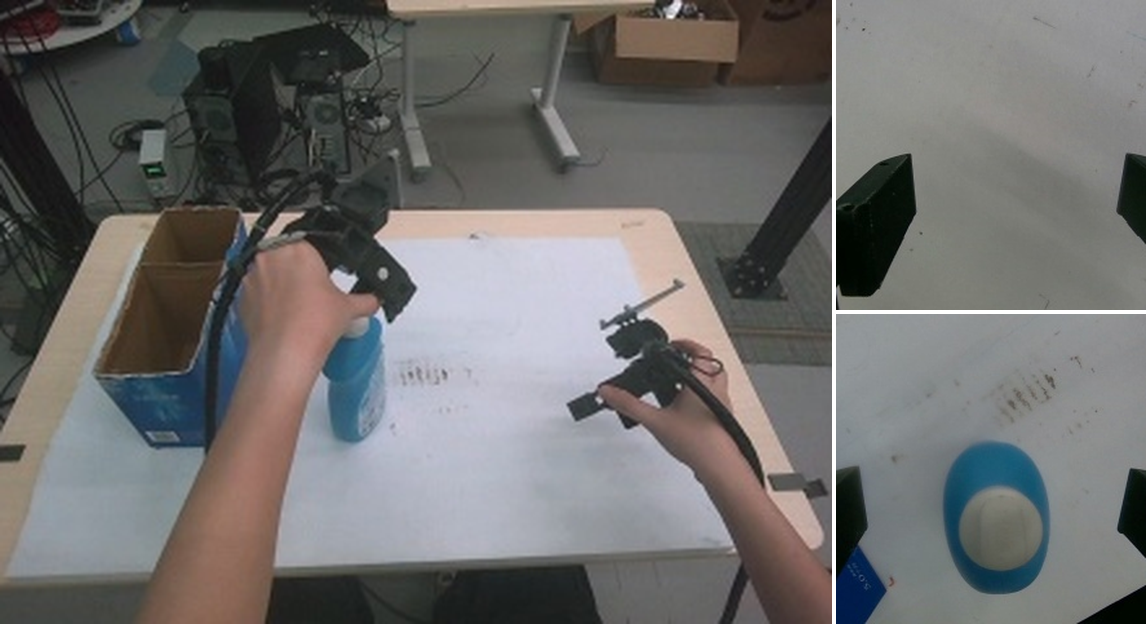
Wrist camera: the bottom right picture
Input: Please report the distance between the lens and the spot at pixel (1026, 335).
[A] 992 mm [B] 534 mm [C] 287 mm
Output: [C] 287 mm
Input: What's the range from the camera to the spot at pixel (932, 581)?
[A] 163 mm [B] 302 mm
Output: [B] 302 mm
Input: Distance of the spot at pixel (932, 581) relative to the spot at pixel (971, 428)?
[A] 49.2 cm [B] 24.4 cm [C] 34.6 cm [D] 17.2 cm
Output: [D] 17.2 cm
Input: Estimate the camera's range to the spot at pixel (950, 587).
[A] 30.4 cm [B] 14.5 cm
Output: [A] 30.4 cm
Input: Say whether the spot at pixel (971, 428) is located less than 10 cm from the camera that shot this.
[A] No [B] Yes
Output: [A] No
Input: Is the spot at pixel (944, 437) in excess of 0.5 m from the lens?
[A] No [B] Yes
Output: [A] No
